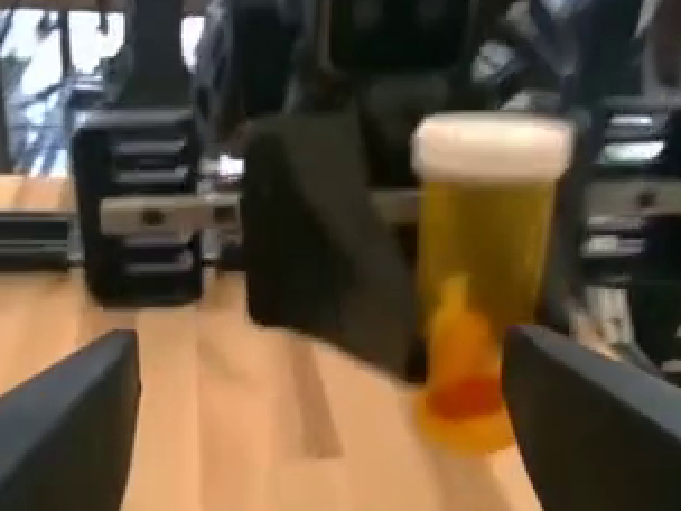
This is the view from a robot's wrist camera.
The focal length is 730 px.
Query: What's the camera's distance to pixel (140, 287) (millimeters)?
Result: Approximately 212 mm.
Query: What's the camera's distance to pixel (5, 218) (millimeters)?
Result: Approximately 616 mm.
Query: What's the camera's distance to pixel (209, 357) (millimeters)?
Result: Approximately 516 mm.
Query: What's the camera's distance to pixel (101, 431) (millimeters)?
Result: Approximately 84 mm.
